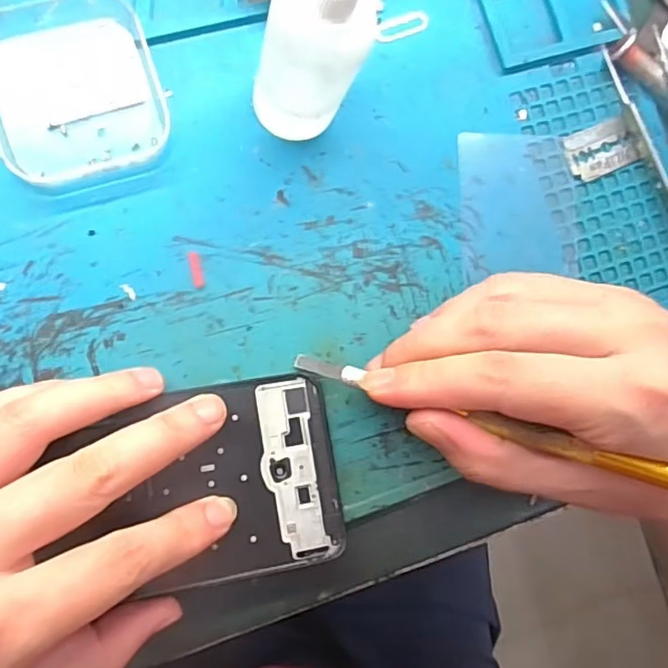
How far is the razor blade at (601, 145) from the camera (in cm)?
25.7
